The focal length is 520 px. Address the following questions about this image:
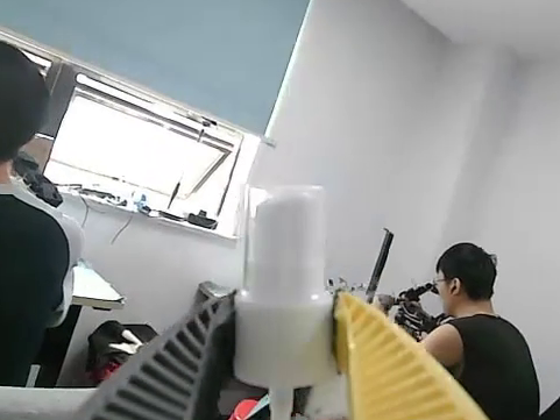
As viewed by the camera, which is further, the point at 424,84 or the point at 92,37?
the point at 424,84

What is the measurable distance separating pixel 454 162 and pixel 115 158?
6.083 feet

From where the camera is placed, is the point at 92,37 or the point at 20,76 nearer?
the point at 20,76

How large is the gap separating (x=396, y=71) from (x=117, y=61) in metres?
1.654

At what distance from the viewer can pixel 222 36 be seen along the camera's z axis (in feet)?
7.910

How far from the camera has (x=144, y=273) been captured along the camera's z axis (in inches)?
98.00

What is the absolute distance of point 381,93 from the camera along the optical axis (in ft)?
10.032

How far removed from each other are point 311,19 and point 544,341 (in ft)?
6.510

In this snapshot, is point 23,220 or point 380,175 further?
point 380,175

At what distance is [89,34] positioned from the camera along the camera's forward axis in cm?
211.7

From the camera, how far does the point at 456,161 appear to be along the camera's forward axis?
298.7 cm

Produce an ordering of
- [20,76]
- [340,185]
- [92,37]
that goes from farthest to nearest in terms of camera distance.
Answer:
[340,185]
[92,37]
[20,76]

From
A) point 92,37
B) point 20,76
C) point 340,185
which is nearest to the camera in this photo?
point 20,76

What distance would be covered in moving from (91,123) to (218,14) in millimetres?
750

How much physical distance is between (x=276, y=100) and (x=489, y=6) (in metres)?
1.268

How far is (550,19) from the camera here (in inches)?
105.01

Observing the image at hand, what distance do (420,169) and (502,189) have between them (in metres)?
0.487

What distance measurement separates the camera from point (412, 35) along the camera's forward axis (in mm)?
3118

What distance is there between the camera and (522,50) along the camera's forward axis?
3.035 metres

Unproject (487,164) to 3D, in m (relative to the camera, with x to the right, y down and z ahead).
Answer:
(1.210, -0.265, 3.030)

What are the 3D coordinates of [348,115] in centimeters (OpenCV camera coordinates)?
(39.0, -53.5, 295.5)

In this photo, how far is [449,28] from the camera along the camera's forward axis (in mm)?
3111

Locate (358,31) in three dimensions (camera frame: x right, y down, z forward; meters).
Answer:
(0.435, -0.993, 2.892)
